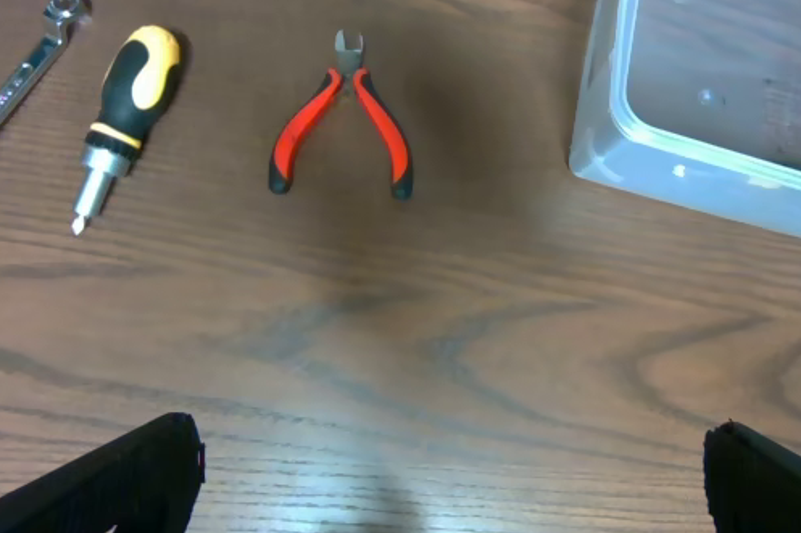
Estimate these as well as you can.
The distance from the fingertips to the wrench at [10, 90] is three hundred thirty-five millimetres.
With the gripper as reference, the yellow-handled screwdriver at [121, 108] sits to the left.
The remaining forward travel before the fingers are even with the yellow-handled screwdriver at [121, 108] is two hundred ten millimetres.
